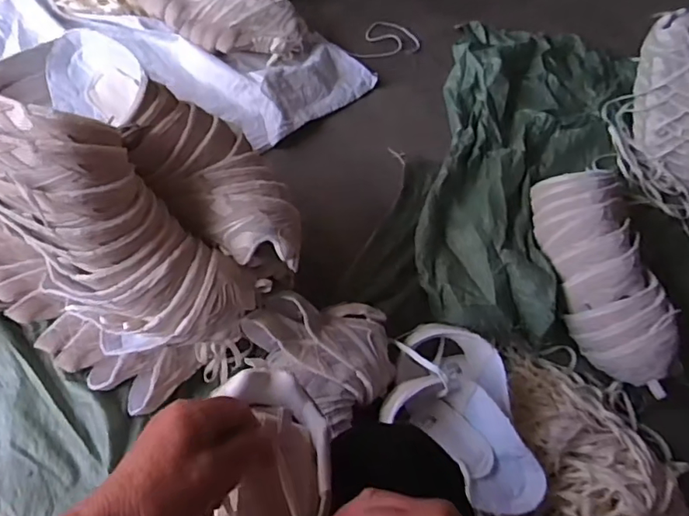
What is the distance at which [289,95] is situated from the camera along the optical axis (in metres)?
1.262

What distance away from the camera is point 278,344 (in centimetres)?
76.1

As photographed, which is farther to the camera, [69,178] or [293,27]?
[293,27]

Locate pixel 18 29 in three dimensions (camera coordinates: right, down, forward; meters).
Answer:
(-0.828, -0.581, 1.299)

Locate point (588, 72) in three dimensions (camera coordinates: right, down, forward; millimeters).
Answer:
(681, -522, 1527)

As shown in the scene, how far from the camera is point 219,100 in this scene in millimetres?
1276

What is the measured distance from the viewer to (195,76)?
50.96 inches

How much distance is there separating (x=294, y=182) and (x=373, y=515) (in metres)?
0.899

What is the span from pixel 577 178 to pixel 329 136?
1.798 ft

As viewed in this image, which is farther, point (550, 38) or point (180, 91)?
point (550, 38)

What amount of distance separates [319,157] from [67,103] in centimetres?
57.0

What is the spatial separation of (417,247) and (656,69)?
749 millimetres

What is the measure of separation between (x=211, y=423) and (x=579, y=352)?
0.846m

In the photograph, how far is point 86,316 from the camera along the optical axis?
73.2 cm

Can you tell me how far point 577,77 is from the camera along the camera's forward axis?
1.504 metres

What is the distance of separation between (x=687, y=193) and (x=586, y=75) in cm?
43.1

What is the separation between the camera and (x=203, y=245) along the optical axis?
2.520 feet

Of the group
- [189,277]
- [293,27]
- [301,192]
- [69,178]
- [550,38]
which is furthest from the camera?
[550,38]

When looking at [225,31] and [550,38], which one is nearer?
[225,31]

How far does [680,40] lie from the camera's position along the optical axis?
1.199m

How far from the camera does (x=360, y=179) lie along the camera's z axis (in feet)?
3.924

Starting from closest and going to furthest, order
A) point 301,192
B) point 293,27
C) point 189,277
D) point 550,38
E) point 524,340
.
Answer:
point 189,277 → point 524,340 → point 301,192 → point 293,27 → point 550,38

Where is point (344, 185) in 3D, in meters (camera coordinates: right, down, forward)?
(-0.001, -0.162, 1.181)
